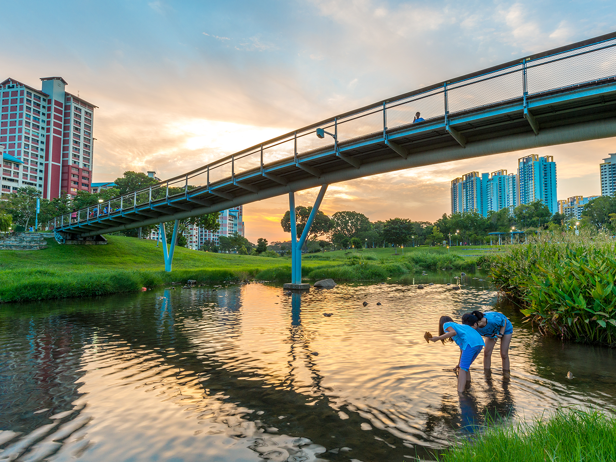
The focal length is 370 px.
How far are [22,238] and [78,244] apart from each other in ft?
15.4

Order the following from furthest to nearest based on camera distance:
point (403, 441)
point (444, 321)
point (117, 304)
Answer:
point (117, 304) > point (444, 321) > point (403, 441)

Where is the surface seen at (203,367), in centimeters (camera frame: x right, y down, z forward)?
(-234, 308, 864)

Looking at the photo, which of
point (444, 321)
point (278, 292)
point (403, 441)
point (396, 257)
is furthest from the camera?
point (396, 257)

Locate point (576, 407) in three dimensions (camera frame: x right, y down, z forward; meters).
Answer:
(4.17, 2.74, 5.58)

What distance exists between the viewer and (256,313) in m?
16.2

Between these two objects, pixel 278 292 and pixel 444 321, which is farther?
pixel 278 292

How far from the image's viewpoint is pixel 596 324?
9.08 meters

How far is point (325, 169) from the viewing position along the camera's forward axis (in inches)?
873

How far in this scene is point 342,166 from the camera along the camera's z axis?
21244 mm

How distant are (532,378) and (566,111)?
34.6 feet

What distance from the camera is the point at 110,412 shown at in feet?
20.2

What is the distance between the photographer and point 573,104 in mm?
12579

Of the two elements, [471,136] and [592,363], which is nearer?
[592,363]

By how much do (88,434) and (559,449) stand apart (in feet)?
19.0

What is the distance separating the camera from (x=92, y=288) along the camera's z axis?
74.6ft

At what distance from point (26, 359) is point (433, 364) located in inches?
380

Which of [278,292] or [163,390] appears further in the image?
[278,292]

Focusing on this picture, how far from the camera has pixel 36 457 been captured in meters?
4.77

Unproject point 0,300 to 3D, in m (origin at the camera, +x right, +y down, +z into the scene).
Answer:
(-14.89, 3.37, 19.20)

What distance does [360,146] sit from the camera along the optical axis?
18094mm

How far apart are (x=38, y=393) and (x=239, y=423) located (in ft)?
13.4

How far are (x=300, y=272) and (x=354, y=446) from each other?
2106 cm
